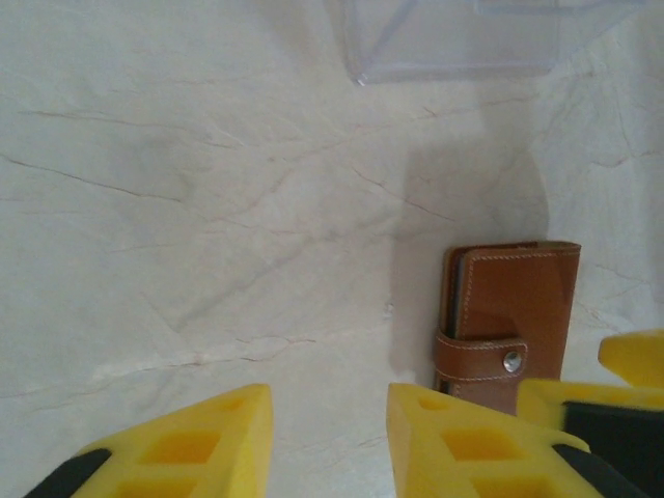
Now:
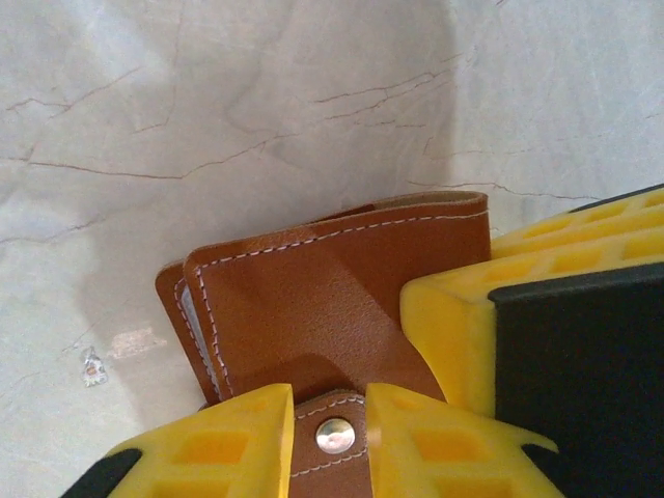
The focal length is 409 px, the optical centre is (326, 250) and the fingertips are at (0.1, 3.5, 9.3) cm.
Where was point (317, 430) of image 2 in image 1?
[505, 355]
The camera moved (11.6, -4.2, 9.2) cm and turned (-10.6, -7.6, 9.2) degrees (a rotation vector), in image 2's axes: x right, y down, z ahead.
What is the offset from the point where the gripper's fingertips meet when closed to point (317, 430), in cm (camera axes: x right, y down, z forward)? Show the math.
Same point in image 1: (505, 355)
Lens distortion: small
With the camera's turn undone = (505, 355) rotated by (10.6, 7.6, -9.2) degrees = (578, 247)
Parallax in x = 578 - 317 = 261 px
Pixels from centre = 578 - 326 = 252 px
Depth = (focal length · move right - pixels from centre · move ahead) / parallax = (409 · 11.6 - 252 · 9.2) / 261 = (4744.4 - 2318.4) / 261 = 2426 / 261 = 9.3 cm
Right of the camera = (x - centre x) · depth / focal length = (317 - 326) · 9.3 / 409 = -0.2 cm
Down from the camera = (y - centre y) · depth / focal length = (430 - 250) · 9.3 / 409 = 4.1 cm
From the fingertips = (right, down, depth) - fingertips = (-0.2, 4.1, 9.3) - (0.1, 3.5, 9.3) = (-0.3, 0.6, 0.0) cm
Between the fingers? yes
